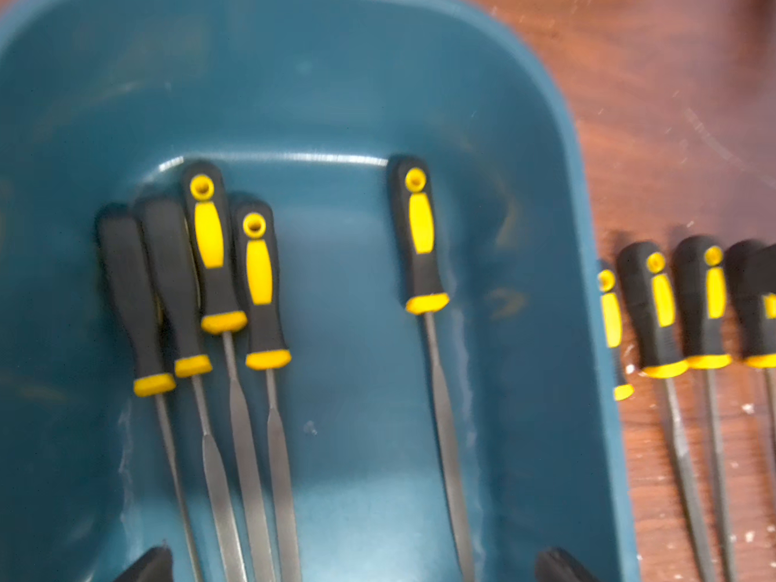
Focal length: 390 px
Query: Give me the range from the camera to the box at <46, 109>. [cm]
Result: 10.5
Query: Relative to the gripper, how far over to the left or right is the box at <46, 109>, in cm?
Result: 8.1 to the left
Query: How far is the box at <46, 109> from the tool's pointing line, up or down, in the wrist camera image, in cm?
Result: 9.1 up
